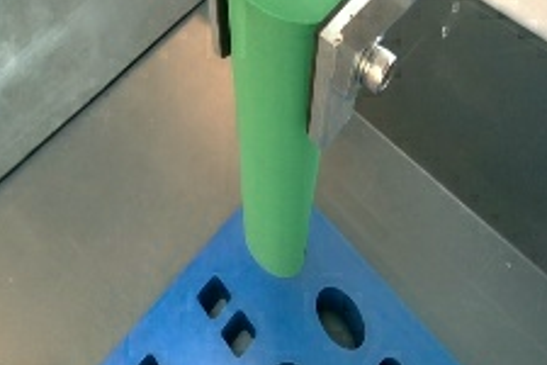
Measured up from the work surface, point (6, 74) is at 5.8 cm.
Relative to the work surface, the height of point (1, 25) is 8.8 cm.
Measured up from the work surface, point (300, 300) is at 4.8 cm.
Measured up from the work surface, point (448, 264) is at 0.0 cm.
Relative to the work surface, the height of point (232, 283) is 4.8 cm.
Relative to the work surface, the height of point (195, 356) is 4.8 cm.
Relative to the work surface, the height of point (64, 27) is 5.7 cm.
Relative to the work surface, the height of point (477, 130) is 7.7 cm.
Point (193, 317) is 4.8 cm above the work surface.
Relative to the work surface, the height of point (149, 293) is 0.0 cm.
